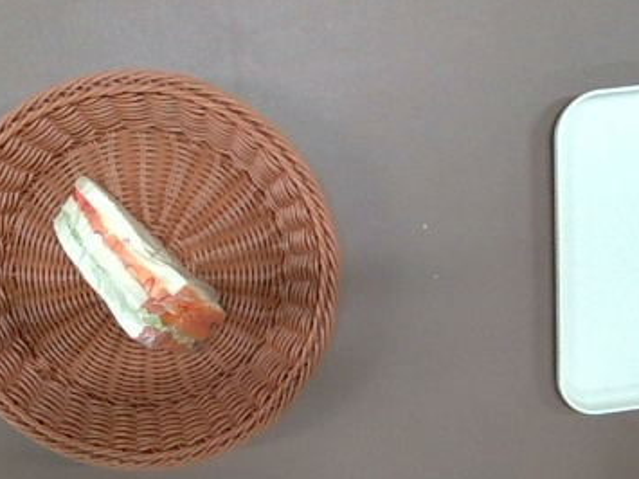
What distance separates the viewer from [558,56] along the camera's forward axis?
57.8 cm

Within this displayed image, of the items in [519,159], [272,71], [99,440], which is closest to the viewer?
[99,440]

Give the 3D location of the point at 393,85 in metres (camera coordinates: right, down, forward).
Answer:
(0.055, -0.117, 0.560)

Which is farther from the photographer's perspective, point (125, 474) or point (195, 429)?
point (125, 474)

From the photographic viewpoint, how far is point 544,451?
62.0 cm

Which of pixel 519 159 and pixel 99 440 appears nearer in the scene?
pixel 99 440

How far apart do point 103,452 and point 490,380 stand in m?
0.33

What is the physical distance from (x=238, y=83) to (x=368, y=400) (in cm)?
27.8

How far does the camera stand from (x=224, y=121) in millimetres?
496

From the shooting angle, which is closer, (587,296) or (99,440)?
(99,440)

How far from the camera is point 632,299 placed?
61.2cm

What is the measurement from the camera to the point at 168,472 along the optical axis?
56.9 centimetres

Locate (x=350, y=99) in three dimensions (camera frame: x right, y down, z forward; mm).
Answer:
(22, -106, 556)

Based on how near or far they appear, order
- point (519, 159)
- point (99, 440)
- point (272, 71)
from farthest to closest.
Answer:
point (519, 159) > point (272, 71) > point (99, 440)

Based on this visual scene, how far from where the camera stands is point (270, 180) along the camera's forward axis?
20.61 inches

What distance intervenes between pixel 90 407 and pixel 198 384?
0.09 meters

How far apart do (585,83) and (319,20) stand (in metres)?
0.21

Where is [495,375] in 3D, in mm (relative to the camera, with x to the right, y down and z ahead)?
(147, 116, 604)

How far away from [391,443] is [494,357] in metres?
0.11

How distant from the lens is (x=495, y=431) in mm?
610

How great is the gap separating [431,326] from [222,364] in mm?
175

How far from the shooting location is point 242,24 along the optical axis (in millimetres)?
536

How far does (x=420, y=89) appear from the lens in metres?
0.56
